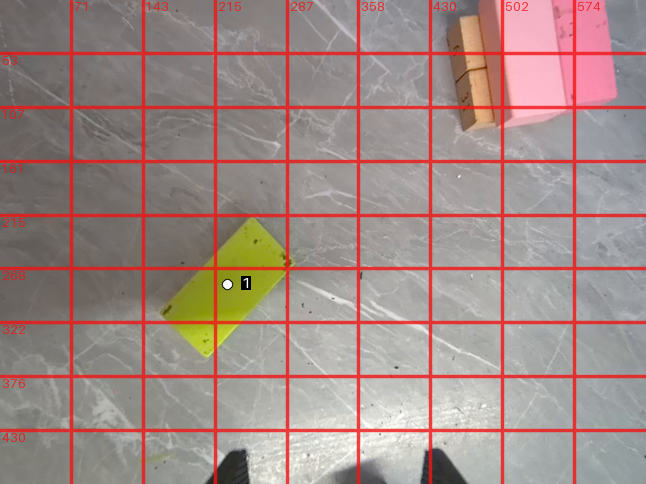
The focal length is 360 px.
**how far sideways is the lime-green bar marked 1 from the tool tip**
Left 0.05 metres

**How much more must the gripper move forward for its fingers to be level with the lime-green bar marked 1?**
0.09 metres

